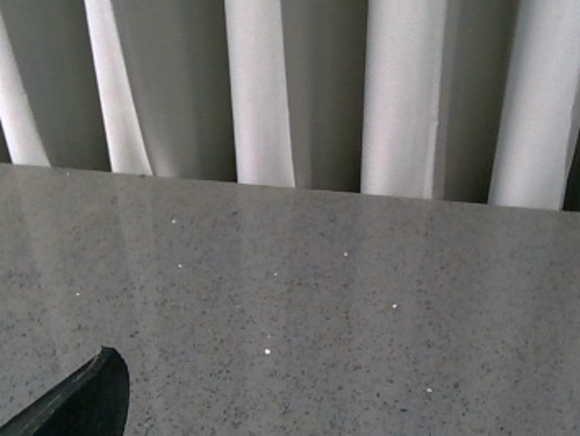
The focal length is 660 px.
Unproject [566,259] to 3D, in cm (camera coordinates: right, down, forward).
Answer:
(24.2, 3.7, 55.8)

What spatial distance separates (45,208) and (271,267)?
24.5 centimetres

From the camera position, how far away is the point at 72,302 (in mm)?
512

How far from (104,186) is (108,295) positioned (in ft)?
0.64

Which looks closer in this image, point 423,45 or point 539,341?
point 539,341

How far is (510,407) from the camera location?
40.9 cm

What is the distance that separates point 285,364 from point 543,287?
22.7 cm

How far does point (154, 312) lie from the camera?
1.640 feet

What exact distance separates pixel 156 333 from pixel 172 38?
0.30 meters

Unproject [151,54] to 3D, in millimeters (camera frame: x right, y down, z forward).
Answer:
(-129, -153, 627)

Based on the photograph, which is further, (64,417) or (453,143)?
(453,143)

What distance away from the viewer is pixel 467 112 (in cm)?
62.3

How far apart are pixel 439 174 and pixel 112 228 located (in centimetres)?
31.8

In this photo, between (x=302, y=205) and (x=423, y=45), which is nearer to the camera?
(x=423, y=45)

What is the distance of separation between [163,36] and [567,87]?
373 mm

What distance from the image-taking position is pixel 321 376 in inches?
17.19

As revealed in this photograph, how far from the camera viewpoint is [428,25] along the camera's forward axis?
1.829 ft

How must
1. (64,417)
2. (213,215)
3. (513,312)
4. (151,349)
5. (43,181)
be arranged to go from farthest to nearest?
(43,181) > (213,215) > (513,312) > (151,349) > (64,417)

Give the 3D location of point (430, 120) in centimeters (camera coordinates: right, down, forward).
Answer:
(13.2, -9.1, 60.9)

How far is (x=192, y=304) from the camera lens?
1.671ft

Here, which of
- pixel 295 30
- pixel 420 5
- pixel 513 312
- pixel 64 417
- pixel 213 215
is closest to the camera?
pixel 64 417

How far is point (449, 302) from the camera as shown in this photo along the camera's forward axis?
50.7 centimetres

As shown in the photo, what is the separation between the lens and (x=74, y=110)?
0.71 m
